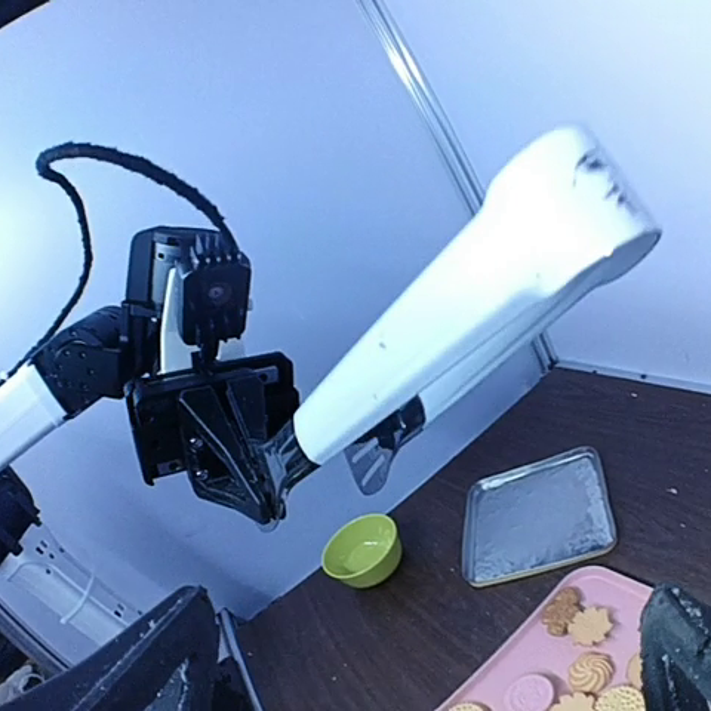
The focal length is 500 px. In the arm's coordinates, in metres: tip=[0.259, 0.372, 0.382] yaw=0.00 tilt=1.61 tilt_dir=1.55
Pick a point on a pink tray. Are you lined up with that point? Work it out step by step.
Pink tray: pixel (532, 651)
Where the gripper would land if it went straight down: below the image
Error right in the image ≈ -0.052 m
Error up in the image ≈ 0.226 m
Image right, in the arm's axes = (cos(yaw), sin(yaw)) = (cos(0.00), sin(0.00)) = (1.000, 0.000)
Image up, in the arm's axes = (-sin(yaw), cos(yaw)) = (0.000, 1.000)
Move = error right × image right + error up × image up = -0.052 × (1.000, 0.000) + 0.226 × (0.000, 1.000) = (-0.052, 0.226) m
New position = tip + move = (0.259, 0.372) + (-0.052, 0.226) = (0.207, 0.598) m
Distance to move = √((-0.052)² + 0.226²) = 0.232 m
Lined up (within 0.02 m)? 0.232 ≥ 0.02, so no
